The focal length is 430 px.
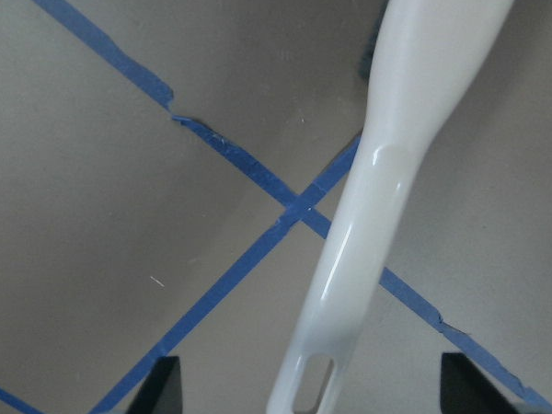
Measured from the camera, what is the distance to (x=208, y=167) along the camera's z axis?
0.219 metres

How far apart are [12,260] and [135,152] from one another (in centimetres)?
10.5

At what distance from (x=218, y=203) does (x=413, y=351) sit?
147 mm

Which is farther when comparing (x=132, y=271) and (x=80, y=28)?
(x=132, y=271)

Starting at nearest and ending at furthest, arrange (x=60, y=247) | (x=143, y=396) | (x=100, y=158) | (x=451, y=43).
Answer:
(x=143, y=396), (x=451, y=43), (x=100, y=158), (x=60, y=247)

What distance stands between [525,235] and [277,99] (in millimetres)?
148

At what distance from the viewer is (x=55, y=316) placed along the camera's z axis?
0.262 metres

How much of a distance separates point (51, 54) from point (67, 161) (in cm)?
5.3

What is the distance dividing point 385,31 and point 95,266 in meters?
0.197

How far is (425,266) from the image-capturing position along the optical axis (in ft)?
0.766

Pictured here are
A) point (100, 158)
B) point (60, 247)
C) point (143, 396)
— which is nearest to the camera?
point (143, 396)

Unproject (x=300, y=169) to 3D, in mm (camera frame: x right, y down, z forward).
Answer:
(12, -19, 216)

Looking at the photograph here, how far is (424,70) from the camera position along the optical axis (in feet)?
0.483

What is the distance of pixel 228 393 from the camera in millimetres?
277

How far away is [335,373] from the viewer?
17.2 centimetres

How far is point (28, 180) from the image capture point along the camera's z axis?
22.8 cm

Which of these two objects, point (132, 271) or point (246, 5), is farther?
point (132, 271)

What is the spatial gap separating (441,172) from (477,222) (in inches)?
1.39

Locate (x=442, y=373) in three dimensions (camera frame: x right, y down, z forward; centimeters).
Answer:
(5.7, 5.7, 14.4)

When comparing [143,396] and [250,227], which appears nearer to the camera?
[143,396]

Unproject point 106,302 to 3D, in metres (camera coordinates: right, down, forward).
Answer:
(-0.102, 0.057, 0.255)

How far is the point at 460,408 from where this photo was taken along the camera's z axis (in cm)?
13.0

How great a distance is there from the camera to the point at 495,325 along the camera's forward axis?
0.245m
